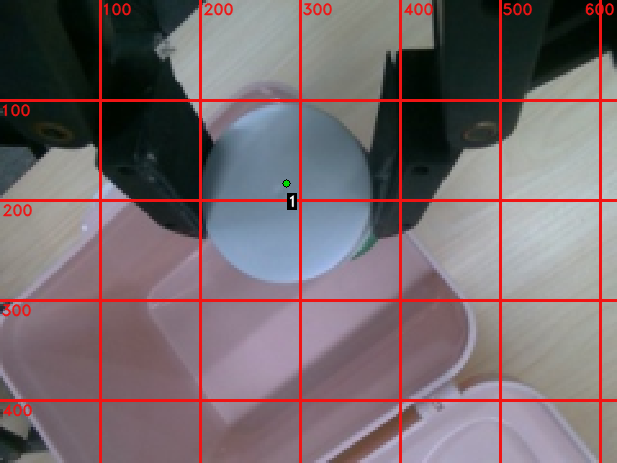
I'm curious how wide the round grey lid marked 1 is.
3.8cm.
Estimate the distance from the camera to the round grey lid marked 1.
9.3cm.
